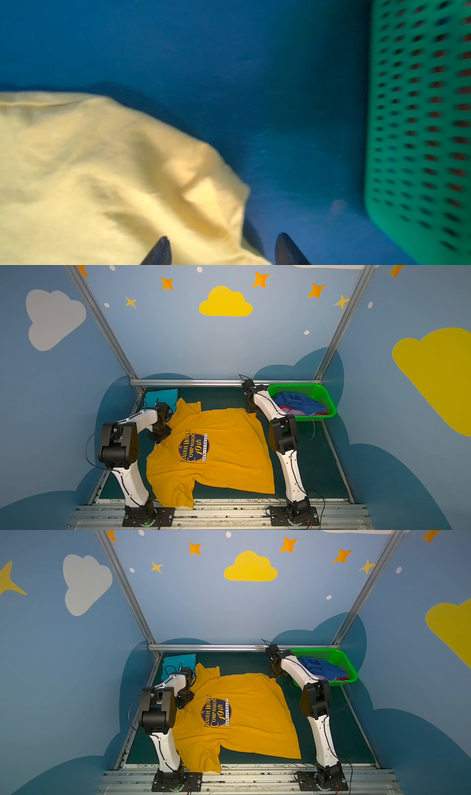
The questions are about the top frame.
how far is the green basket seen at (432, 110) in front of gripper along the direction its pointing
(Unit: cm) In the gripper's forward direction, the gap from the tips to the green basket seen at (432, 110) measures 3.2 centimetres.
In the wrist camera's image, what's the vertical gap between the green basket seen at (432, 110) and the gripper's pointing direction in cm? The gripper's vertical error to the green basket seen at (432, 110), expressed in its own frame, is 5.5 centimetres up.
What's the horizontal offset of the green basket seen at (432, 110) from the tool tip in this view in cm? The lateral shift required before the jaws line up with the green basket seen at (432, 110) is 11.2 centimetres to the right.
